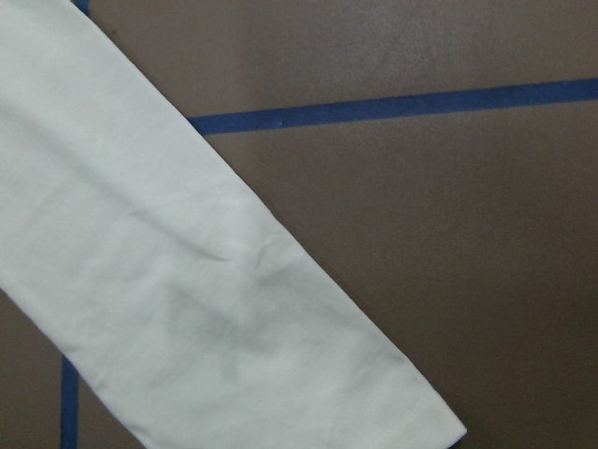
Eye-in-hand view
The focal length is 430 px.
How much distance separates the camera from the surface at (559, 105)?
about 19.2 cm
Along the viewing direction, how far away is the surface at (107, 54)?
about 22.7 cm
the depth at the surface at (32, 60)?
about 23.6 cm
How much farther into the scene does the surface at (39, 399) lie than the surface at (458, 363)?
about 2.9 cm
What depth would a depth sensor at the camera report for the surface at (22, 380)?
about 22.0 cm
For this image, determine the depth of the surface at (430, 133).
about 19.9 cm
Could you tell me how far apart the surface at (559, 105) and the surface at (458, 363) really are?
about 12.3 cm
